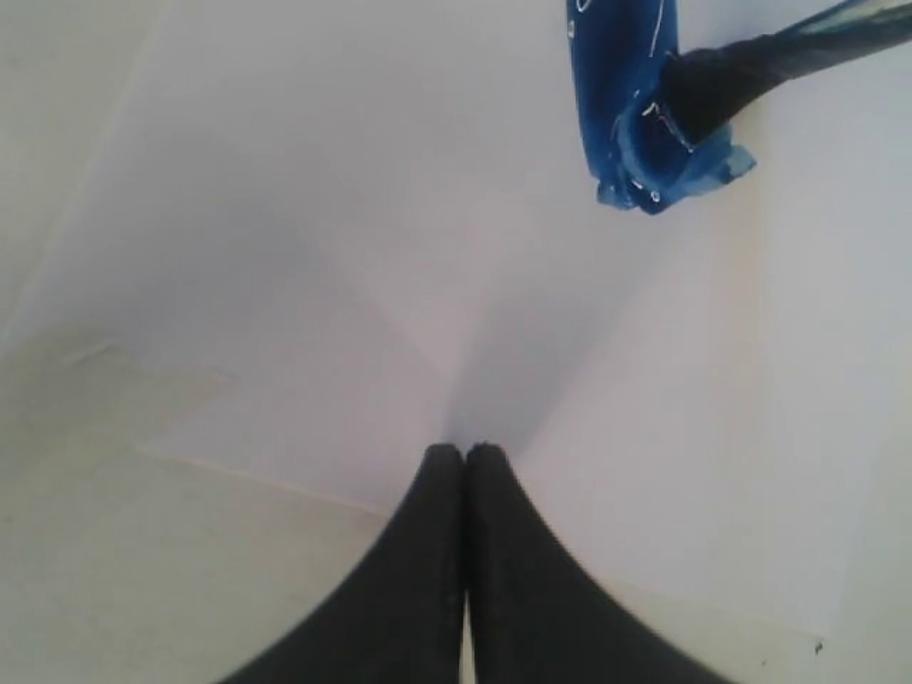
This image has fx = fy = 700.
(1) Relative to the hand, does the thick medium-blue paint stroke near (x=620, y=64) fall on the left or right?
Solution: Right
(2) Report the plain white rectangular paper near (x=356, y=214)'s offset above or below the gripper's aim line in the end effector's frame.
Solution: 4.5 cm up
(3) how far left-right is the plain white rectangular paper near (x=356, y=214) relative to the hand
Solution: 1.8 cm left
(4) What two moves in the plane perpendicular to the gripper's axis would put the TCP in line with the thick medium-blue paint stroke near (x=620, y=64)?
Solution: 3.3 cm right, then 6.8 cm up
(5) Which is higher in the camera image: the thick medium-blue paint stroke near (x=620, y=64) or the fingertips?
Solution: The thick medium-blue paint stroke near (x=620, y=64)
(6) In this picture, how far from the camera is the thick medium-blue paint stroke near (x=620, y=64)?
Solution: 14.8 cm
